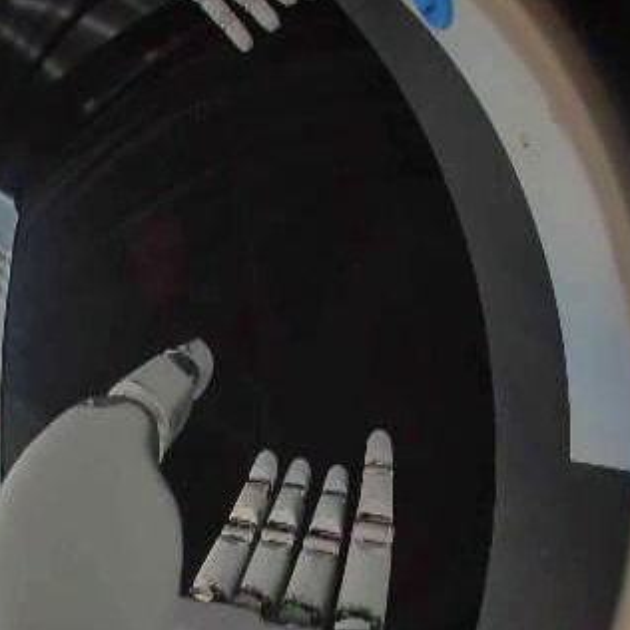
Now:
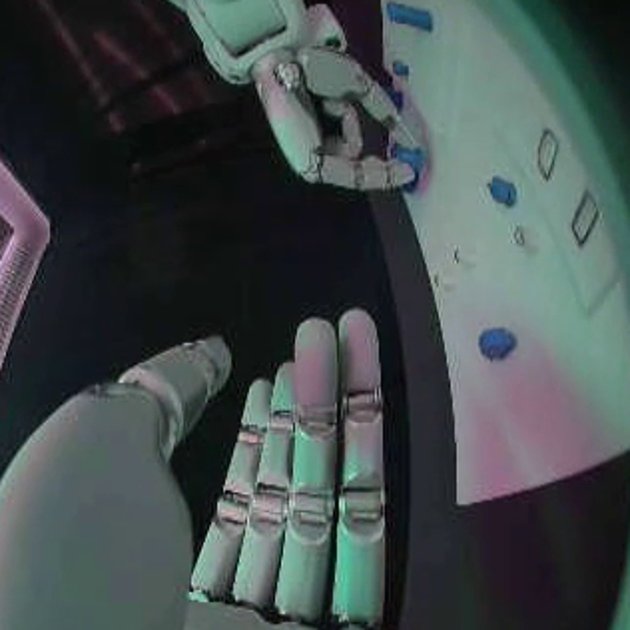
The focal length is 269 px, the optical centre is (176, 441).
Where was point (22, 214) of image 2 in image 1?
out of view
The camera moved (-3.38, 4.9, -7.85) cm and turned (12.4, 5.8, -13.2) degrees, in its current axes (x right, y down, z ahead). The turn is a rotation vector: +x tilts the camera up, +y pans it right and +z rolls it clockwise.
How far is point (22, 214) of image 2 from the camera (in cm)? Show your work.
In image 1: out of view, so can't triangulate
Estimated depth ≈ 156.3 cm
